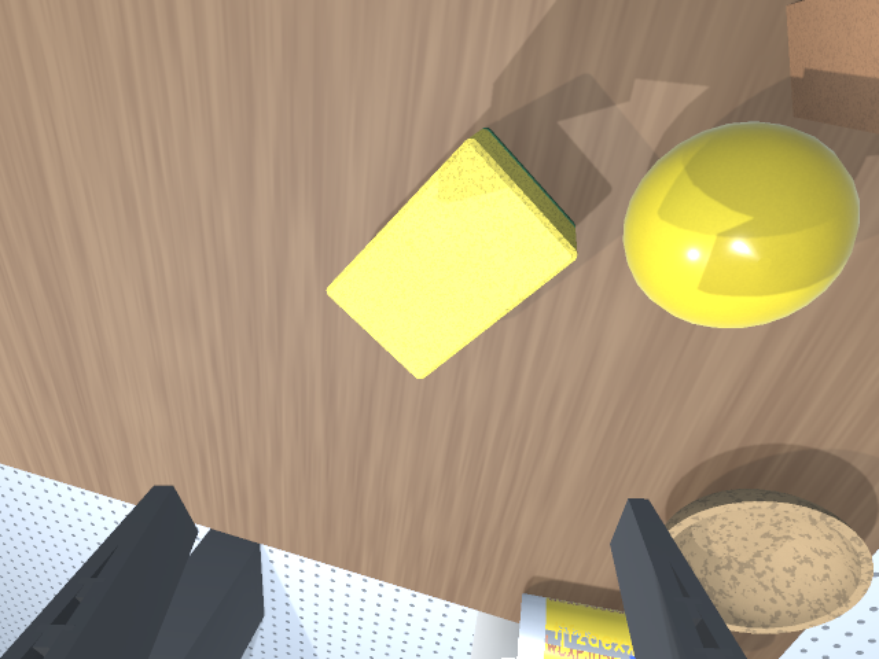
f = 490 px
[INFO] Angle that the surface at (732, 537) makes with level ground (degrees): 0
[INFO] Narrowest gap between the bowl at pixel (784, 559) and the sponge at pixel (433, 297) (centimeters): 13.4
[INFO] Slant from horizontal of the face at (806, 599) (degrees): 61
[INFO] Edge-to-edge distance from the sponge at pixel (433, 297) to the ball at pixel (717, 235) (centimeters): 1.6
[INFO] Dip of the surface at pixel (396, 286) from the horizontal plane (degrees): 0
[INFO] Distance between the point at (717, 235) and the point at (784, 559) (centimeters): 21.3
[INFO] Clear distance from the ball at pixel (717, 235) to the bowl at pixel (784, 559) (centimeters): 9.5
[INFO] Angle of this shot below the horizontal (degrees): 60
